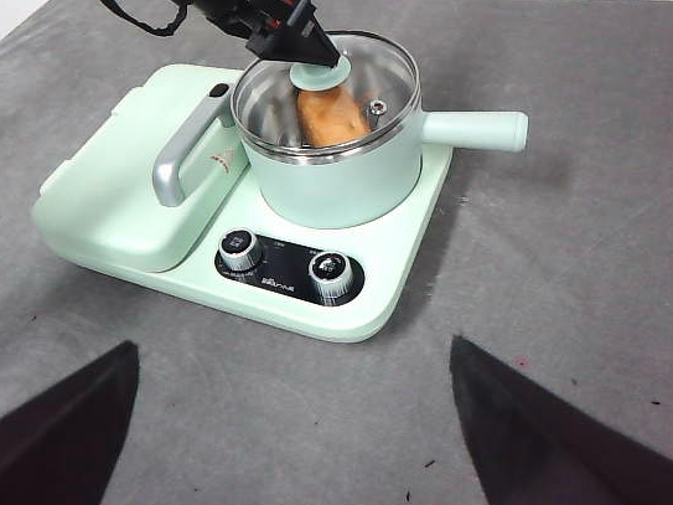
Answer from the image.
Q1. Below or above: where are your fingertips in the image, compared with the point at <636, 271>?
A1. Below.

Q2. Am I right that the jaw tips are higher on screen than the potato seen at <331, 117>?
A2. No.

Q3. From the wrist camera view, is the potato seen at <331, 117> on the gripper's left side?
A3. No.

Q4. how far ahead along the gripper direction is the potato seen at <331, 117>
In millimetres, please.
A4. 348

